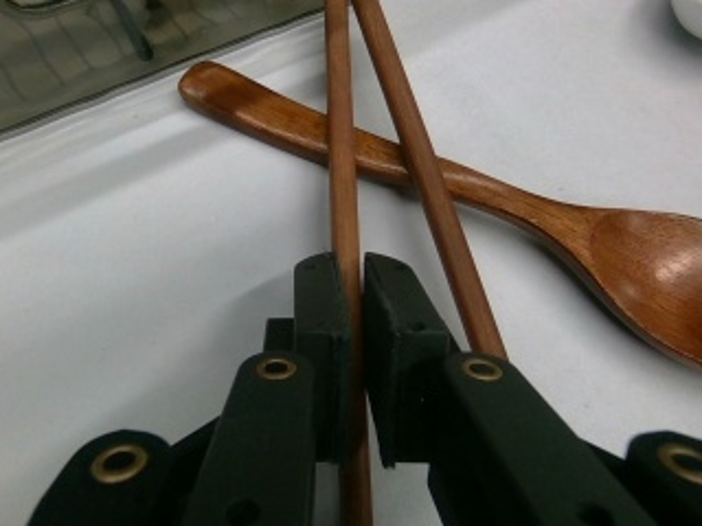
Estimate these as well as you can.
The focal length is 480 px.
[request] What's the distance from my viewpoint to the wooden spoon at pixel (x=632, y=257)? A rough figure will do.
[reply] Roughly 0.13 m.
[request] the spot at (x=97, y=112) vs the spot at (x=314, y=360), which is further away
[reply] The spot at (x=97, y=112).
[request] What is the distance between the spot at (x=314, y=360) and the wooden spoon at pixel (x=632, y=257), measured point to point? A rough figure will do.
[reply] Roughly 0.09 m.
[request] How far away does the spot at (x=569, y=384) sit from the point where this was shot? A rough figure will do.
[reply] Roughly 0.12 m.
[request] Which object has the greater depth, the spot at (x=1, y=156) or the spot at (x=678, y=112)?
[reply] The spot at (x=678, y=112).
[request] Range to the spot at (x=404, y=130)? A rough figure will do.
[reply] Roughly 0.12 m.
[request] Tell me the distance from the viewpoint to the spot at (x=654, y=347). A rough figure will do.
[reply] Roughly 0.12 m.
